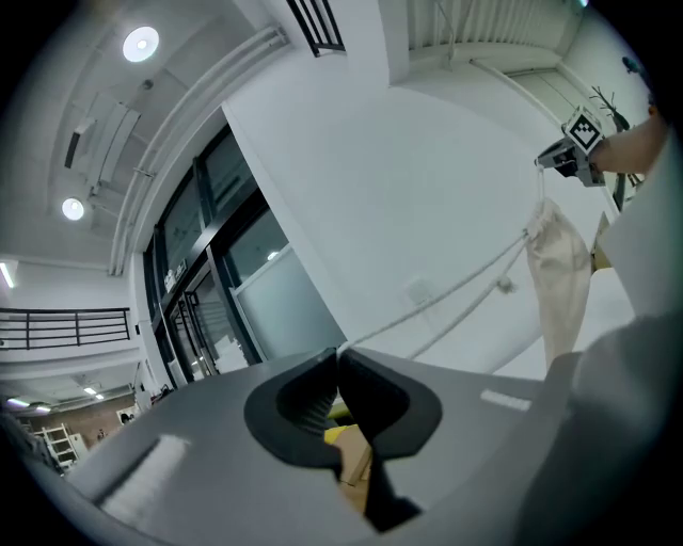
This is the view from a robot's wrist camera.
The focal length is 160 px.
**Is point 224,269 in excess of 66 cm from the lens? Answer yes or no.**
Yes

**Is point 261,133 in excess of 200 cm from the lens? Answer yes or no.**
No

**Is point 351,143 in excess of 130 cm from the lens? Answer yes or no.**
No

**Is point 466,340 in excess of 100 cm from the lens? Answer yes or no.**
No

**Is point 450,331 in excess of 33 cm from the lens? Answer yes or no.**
Yes

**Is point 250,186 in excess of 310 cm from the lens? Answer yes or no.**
No

